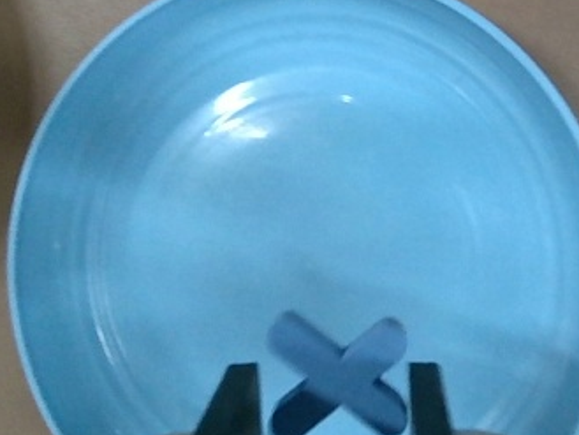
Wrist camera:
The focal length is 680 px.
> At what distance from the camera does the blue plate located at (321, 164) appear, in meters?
Approx. 0.231 meters.
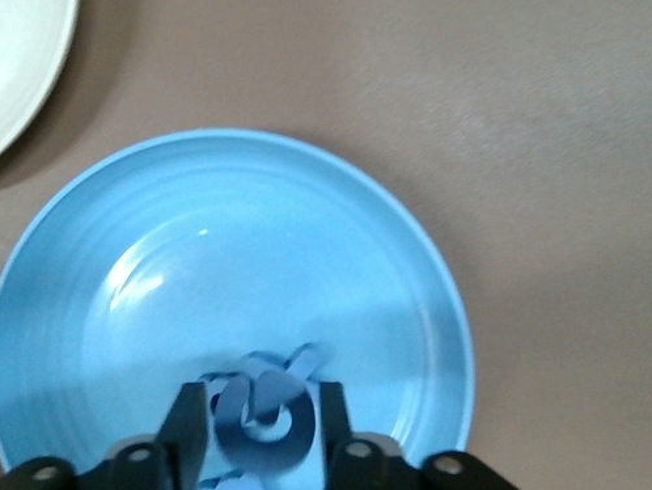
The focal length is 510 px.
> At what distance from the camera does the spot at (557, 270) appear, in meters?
Approx. 0.222 meters.
